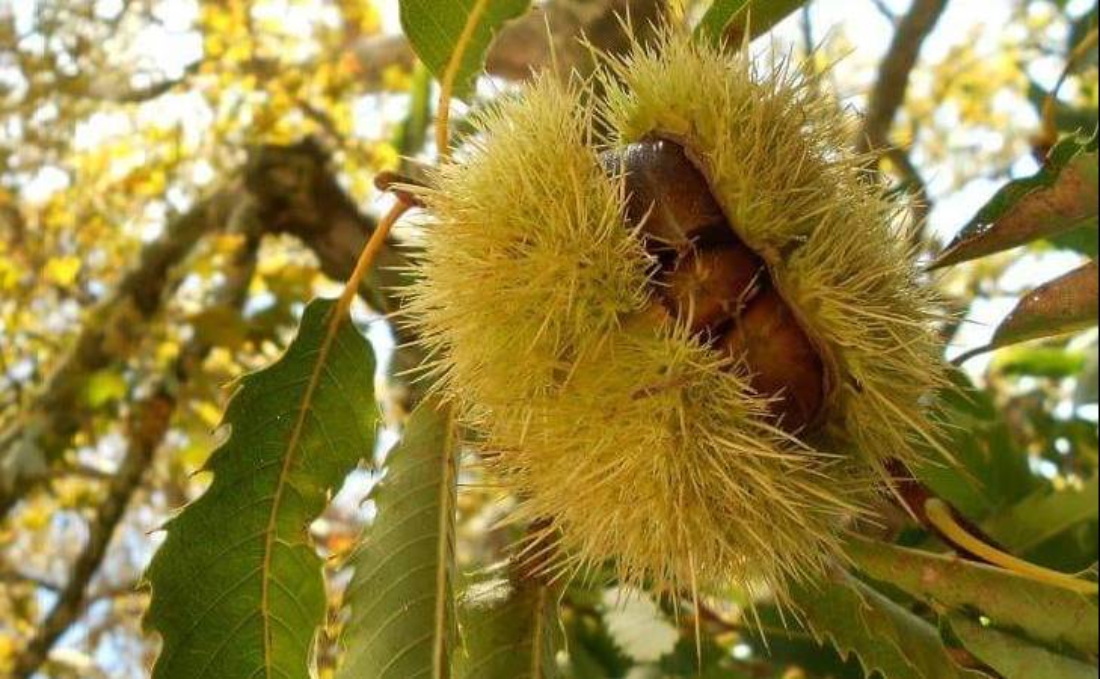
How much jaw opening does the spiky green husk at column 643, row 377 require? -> 87 mm.
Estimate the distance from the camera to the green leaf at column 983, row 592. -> 288 mm.
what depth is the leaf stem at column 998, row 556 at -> 267 mm.
